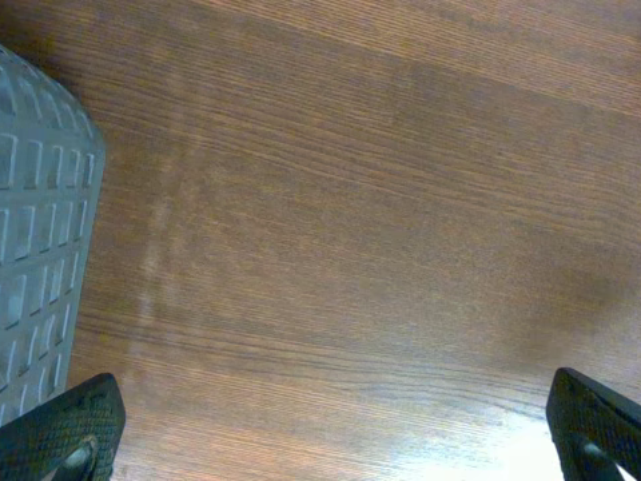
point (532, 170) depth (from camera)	34.7 cm
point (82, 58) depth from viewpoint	33.0 cm
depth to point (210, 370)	36.0 cm
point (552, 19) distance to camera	33.4 cm
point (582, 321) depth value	36.3 cm
